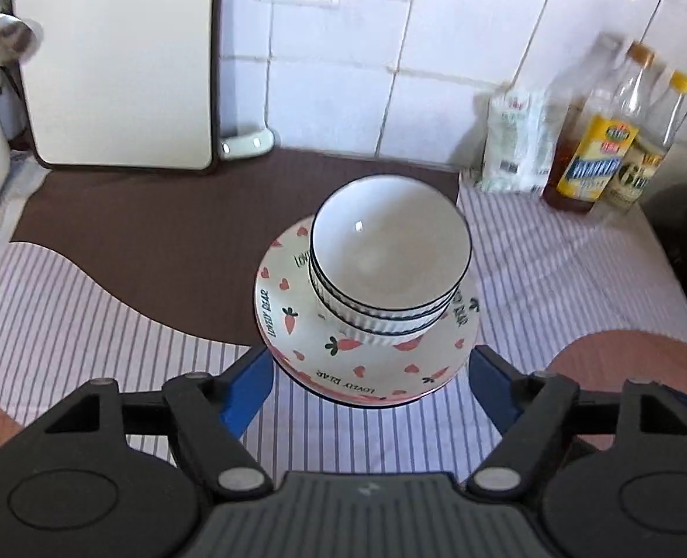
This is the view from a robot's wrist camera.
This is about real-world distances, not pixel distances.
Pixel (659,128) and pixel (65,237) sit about 75.8 cm from each other.
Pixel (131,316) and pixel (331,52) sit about 35.6 cm from each other.
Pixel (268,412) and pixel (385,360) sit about 10.7 cm from each other.
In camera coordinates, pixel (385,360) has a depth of 36.6 cm.
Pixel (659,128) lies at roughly 45.9 cm from the camera.
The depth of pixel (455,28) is 42.9 cm.
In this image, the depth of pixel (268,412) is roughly 34.9 cm.
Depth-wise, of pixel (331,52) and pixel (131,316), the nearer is pixel (131,316).
